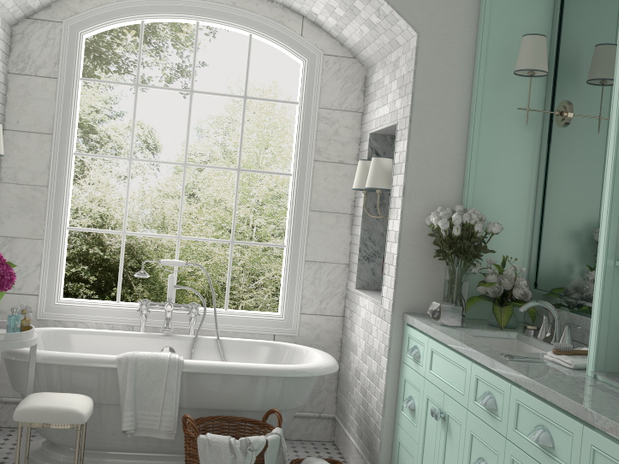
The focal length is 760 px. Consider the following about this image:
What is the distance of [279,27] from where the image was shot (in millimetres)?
5403

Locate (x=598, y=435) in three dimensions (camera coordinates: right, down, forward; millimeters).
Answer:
(880, 620, 2340)

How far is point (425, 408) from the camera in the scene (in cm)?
389

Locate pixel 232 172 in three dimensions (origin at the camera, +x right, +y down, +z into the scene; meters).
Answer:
(-1.07, -0.82, 10.47)

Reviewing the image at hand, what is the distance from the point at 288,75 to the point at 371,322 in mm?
6395

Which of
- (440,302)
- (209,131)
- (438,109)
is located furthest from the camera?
(209,131)

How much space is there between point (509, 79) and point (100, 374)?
2.88 metres

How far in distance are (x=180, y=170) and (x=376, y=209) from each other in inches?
219

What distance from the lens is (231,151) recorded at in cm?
1046

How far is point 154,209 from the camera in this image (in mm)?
10320

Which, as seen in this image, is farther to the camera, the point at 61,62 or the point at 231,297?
the point at 231,297

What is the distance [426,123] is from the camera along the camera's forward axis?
4.37 m

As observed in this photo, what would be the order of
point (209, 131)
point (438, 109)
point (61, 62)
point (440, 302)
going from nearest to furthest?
point (440, 302)
point (438, 109)
point (61, 62)
point (209, 131)

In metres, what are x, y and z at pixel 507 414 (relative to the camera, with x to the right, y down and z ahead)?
(0.77, 0.71, 2.97)

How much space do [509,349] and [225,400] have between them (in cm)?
164

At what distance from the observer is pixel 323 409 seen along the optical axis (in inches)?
220

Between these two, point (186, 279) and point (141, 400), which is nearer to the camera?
point (141, 400)

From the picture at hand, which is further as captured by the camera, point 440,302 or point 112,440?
point 112,440

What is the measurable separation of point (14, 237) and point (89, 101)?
5.34 m

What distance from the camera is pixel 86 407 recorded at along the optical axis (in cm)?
385

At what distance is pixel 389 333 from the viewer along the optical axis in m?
4.39

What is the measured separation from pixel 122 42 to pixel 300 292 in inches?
238

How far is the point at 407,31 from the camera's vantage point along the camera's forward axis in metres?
4.41
